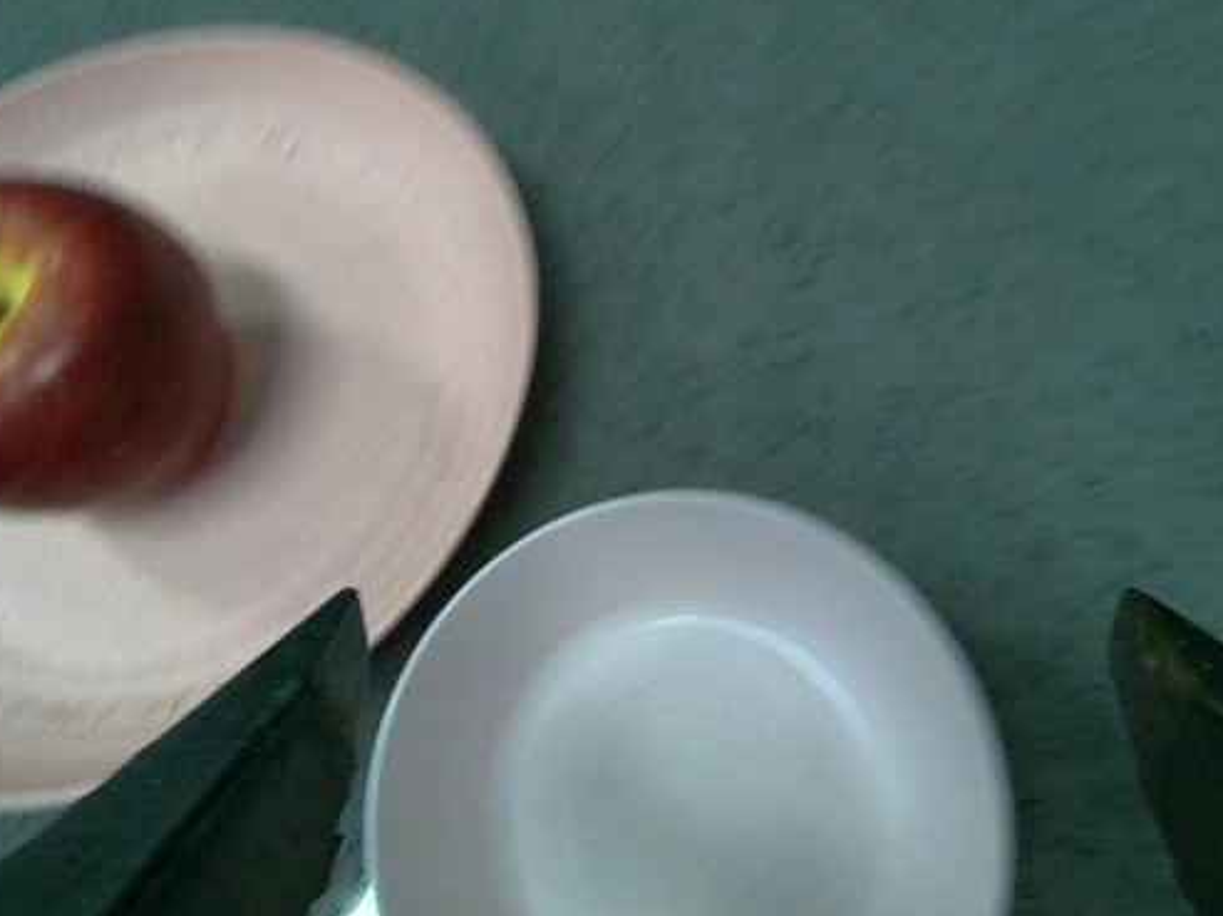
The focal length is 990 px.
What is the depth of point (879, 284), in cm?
28.2
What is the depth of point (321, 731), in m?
0.088
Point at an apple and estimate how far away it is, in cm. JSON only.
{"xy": [38, 358], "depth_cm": 20.7}
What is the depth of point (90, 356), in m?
0.210
